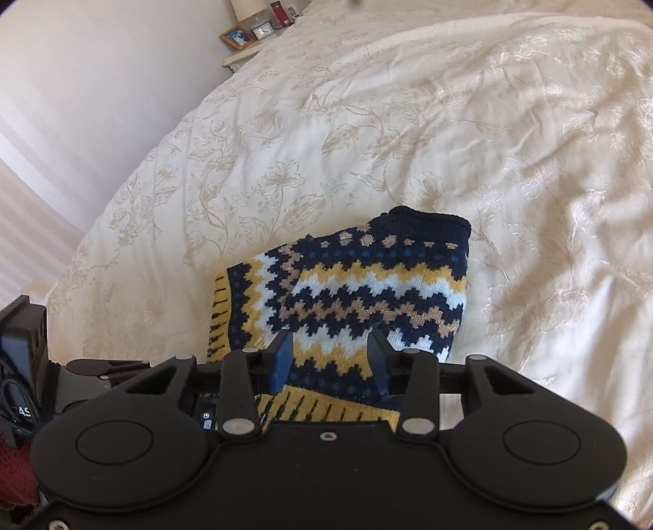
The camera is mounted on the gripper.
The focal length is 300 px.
Is the spot at <418, 205> nearer than 40 centimetres to the camera or not?
yep
Looking from the camera, how much further away is the spot at <338, 12> than the spot at <491, 256>?
50.2 centimetres
The spot at <240, 14> further away than the spot at <345, 287>?
yep
What depth does the camera see the spot at <568, 274> at?
17.7 centimetres
Estimate the true distance between the spot at <491, 256> and the spot at <240, 14>.
166.8 centimetres
